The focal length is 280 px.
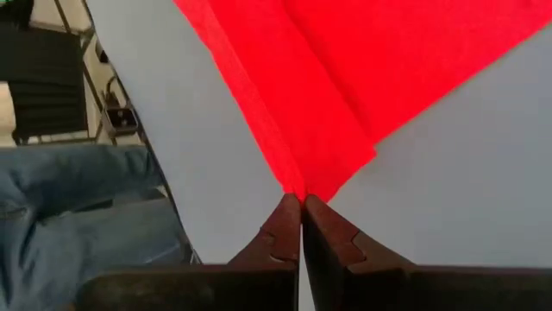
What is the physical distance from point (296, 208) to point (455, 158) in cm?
20.7

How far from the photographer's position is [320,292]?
80 millimetres

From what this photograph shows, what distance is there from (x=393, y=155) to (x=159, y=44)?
1.210 ft

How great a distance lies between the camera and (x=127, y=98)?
0.502m

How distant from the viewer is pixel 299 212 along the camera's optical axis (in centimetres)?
8.9

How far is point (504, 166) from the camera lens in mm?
222

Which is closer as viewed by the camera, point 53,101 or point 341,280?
point 341,280

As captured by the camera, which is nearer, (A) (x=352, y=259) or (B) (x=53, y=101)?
(A) (x=352, y=259)

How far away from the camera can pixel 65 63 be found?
2.118 metres

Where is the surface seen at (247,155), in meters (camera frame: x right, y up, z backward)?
(-0.037, 0.003, -0.368)

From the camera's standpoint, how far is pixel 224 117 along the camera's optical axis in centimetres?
37.8

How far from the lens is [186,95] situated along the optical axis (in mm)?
413

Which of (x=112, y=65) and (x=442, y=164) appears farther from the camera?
(x=112, y=65)

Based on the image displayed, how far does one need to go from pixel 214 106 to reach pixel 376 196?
0.777ft

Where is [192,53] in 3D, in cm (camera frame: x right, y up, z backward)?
(-11.6, 14.4, -39.0)

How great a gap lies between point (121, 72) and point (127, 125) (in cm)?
10.3

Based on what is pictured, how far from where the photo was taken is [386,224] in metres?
0.283
